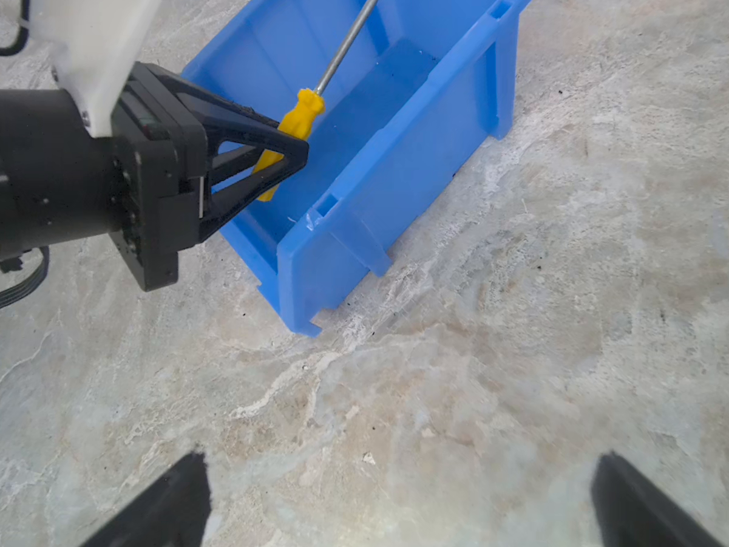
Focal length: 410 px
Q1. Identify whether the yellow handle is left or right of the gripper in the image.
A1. Left

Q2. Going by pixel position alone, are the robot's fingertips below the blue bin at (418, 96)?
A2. Yes

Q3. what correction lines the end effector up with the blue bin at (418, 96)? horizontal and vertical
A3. Right 1.0 centimetres and up 5.5 centimetres

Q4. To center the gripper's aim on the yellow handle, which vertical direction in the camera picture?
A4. Up

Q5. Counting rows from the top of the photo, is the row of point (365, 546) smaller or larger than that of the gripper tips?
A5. Larger

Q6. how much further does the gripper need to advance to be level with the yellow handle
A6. 18.2 centimetres

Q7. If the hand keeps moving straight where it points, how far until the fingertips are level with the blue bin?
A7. 16.2 centimetres

